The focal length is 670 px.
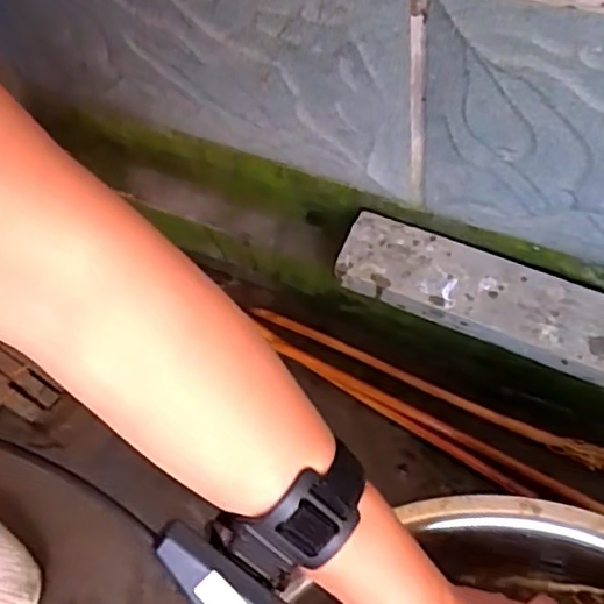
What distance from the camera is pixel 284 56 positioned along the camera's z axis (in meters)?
0.49

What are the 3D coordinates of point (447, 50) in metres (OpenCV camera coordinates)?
(0.093, -0.161, 0.414)

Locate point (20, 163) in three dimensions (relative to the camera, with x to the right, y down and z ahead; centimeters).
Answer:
(-10.3, -5.1, 25.0)

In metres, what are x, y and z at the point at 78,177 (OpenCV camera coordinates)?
(-0.088, -0.050, 0.268)

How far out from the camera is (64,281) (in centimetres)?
26.1

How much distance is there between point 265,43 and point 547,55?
209 millimetres

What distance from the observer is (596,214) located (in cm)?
45.0

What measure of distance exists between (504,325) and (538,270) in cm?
5.3

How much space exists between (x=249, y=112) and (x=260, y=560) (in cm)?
37.1

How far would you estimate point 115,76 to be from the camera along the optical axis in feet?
2.05

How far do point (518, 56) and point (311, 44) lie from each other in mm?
150

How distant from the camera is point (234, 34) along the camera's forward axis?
49.8cm

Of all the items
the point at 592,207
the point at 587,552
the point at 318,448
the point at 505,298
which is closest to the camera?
the point at 318,448

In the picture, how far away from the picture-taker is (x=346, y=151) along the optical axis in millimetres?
536

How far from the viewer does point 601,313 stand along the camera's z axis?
0.49 metres

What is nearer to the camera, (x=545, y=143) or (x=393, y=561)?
(x=393, y=561)

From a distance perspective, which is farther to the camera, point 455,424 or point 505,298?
point 455,424

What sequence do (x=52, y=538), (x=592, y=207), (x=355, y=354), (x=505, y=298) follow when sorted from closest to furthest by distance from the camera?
(x=592, y=207)
(x=505, y=298)
(x=52, y=538)
(x=355, y=354)

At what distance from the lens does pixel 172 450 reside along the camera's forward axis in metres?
0.30

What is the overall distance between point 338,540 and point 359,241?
31.1 centimetres

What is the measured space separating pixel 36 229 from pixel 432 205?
1.173 feet

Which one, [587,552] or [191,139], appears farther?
[191,139]

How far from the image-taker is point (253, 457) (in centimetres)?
29.5
